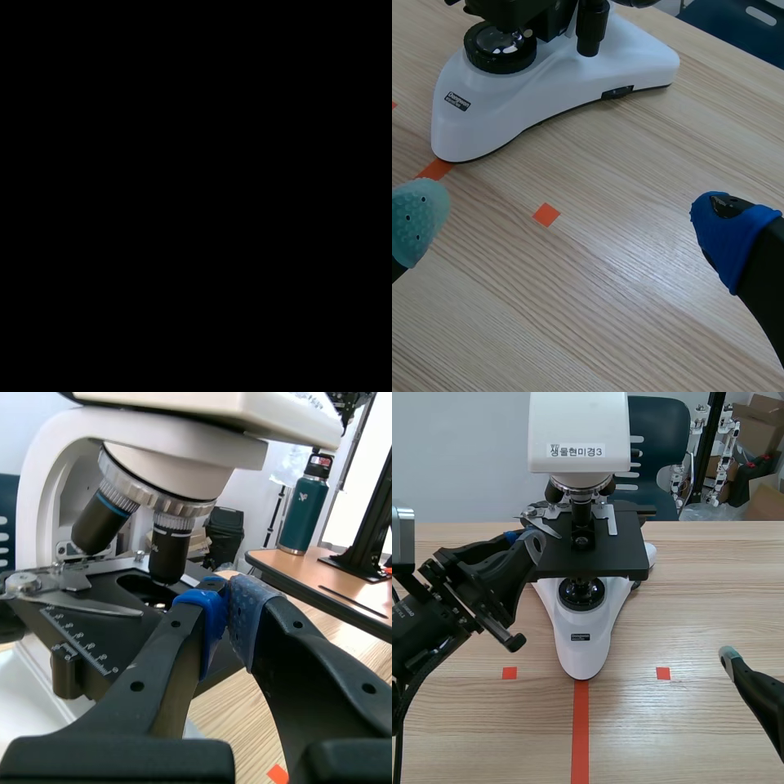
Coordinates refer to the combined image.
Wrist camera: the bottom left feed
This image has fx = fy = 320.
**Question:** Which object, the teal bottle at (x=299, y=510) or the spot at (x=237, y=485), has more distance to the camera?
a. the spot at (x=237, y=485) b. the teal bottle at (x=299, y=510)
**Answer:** a

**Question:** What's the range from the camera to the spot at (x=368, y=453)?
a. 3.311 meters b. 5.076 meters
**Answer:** a

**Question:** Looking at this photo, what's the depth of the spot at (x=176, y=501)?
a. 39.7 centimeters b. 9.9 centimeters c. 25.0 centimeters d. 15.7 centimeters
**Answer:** d

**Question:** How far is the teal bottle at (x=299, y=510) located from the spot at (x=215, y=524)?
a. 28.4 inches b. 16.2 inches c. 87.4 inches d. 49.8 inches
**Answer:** d

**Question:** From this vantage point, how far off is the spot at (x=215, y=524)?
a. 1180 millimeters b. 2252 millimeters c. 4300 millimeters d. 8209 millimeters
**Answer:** b

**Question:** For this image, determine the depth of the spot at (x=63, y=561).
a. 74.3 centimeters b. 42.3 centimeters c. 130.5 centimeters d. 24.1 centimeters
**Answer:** d

